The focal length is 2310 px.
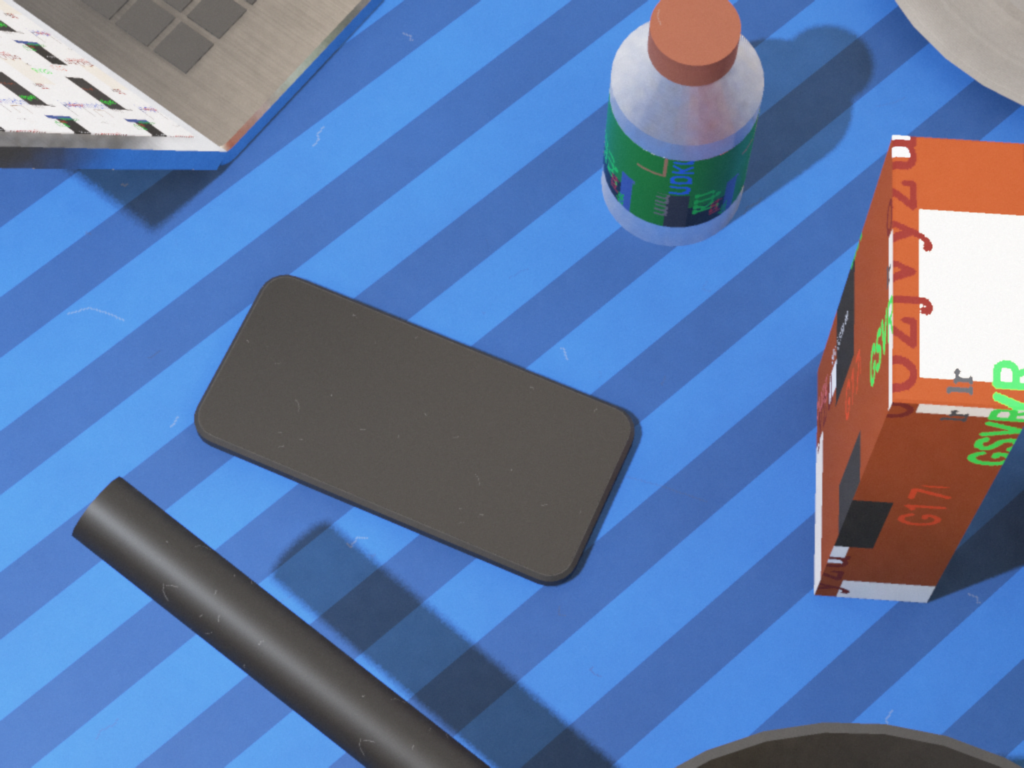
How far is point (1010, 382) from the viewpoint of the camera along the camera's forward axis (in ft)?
2.10

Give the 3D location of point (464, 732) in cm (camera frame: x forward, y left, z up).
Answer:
(77.1, 1.6, -11.6)

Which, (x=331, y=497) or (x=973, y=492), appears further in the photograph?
(x=331, y=497)

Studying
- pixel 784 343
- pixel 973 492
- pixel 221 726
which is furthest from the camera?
pixel 784 343

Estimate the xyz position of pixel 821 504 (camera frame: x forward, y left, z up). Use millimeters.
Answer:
(787, -105, -41)

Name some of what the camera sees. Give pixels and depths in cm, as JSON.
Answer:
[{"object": "box", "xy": [921, 368], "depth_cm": 64.0}, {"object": "phone", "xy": [416, 429], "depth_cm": 80.6}]

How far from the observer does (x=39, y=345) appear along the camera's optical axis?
82.7 cm

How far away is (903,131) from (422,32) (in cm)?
18.6

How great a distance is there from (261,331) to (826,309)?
203 mm

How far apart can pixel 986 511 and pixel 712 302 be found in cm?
12.3

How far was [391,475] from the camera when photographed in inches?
31.46

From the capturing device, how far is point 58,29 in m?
0.87

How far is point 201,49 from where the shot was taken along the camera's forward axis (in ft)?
2.83

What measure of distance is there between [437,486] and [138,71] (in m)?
0.20

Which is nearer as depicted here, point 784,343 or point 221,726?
point 221,726

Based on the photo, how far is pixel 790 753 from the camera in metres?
0.67

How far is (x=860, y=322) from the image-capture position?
71.5 cm

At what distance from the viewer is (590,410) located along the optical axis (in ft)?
2.66
